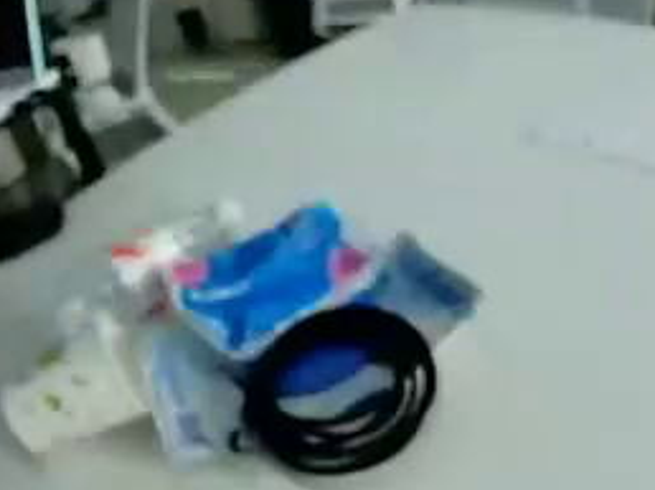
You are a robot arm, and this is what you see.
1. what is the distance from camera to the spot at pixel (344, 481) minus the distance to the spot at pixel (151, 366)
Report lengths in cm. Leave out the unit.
-5.6
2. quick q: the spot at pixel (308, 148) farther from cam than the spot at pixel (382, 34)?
nope
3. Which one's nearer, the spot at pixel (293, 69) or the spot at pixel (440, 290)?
spot at pixel (440, 290)
